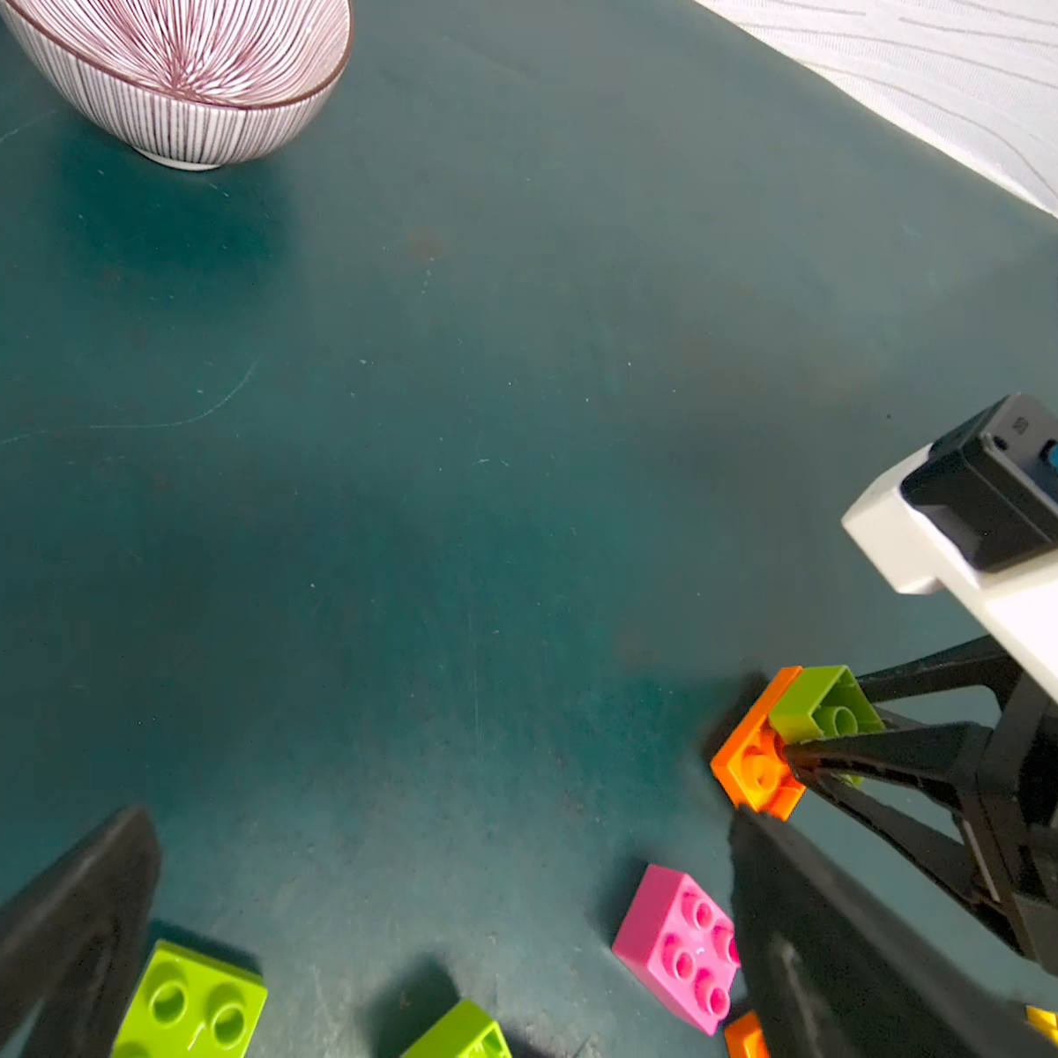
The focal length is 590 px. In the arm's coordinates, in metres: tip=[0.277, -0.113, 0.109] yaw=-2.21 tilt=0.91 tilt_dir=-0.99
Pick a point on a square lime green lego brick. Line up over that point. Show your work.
Square lime green lego brick: pixel (195, 1008)
Where the gripper would land: (320, 805)
Error right in the picture ≈ -0.029 m
Error up in the picture ≈ -0.043 m
Picture right, in the arm's axes = (cos(yaw), sin(yaw)) = (cos(-2.21), sin(-2.21)) = (-0.597, -0.803)
Picture up, in the arm's axes = (-sin(yaw), cos(yaw)) = (0.803, -0.597)
Move = error right · picture right + error up · picture up = -0.029 · (-0.597, -0.803) + (-0.043) · (0.803, -0.597) = (-0.017, 0.049) m
Target = tip + move = (0.277, -0.113) + (-0.017, 0.049) = (0.260, -0.064) m
Distance to move = √((-0.017)² + 0.049²) = 0.052 m
Already lined up (within 0.02 m)? 0.052 ≥ 0.02, so no
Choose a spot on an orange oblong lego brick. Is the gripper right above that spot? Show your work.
Orange oblong lego brick: pixel (753, 773)
Where the gripper would land: (320, 805)
Error right in the picture ≈ 0.167 m
Error up in the picture ≈ 0.007 m
Picture right, in the arm's axes = (cos(yaw), sin(yaw)) = (cos(-2.21), sin(-2.21)) = (-0.597, -0.803)
Picture up, in the arm's axes = (-sin(yaw), cos(yaw)) = (0.803, -0.597)
Move = error right · picture right + error up · picture up = 0.167 · (-0.597, -0.803) + 0.007 · (0.803, -0.597) = (-0.094, -0.138) m
Target = tip + move = (0.277, -0.113) + (-0.094, -0.138) = (0.183, -0.251) m
Distance to move = √((-0.094)² + (-0.138)²) = 0.167 m
Lined up (within 0.02 m)? 0.167 ≥ 0.02, so no
